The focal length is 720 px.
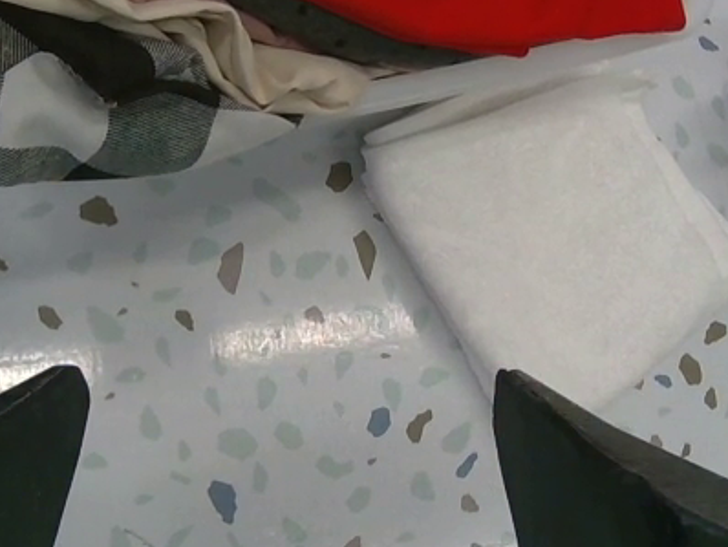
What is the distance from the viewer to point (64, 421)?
13.2 centimetres

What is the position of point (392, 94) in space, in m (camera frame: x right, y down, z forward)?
(0.012, -0.075, 0.297)

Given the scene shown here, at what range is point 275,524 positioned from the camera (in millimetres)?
354

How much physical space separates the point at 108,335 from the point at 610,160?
0.945 ft

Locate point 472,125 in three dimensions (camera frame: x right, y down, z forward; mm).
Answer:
(57, -79, 381)

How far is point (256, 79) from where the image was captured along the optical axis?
24.9 centimetres

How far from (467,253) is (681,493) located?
29.4cm

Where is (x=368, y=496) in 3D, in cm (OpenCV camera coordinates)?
(0.2, 11.5, 36.9)

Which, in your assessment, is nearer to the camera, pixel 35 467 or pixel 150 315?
pixel 35 467

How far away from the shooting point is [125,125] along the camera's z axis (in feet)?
0.75

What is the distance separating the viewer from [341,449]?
370 millimetres

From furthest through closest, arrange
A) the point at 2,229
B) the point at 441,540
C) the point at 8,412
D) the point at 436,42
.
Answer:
the point at 441,540 > the point at 2,229 > the point at 436,42 > the point at 8,412

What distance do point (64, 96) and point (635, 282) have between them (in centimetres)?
31.0

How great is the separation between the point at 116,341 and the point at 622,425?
0.936ft

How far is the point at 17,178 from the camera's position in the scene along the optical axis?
216 millimetres

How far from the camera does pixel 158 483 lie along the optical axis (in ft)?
1.12

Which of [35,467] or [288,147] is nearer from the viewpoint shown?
[35,467]

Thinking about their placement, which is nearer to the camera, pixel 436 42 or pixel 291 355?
pixel 436 42

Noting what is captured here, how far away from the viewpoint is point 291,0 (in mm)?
240

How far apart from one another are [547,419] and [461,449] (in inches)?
11.11

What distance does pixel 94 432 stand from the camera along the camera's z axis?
1.109 feet

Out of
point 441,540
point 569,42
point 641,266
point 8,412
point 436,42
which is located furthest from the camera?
point 641,266

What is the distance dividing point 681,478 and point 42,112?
0.645ft
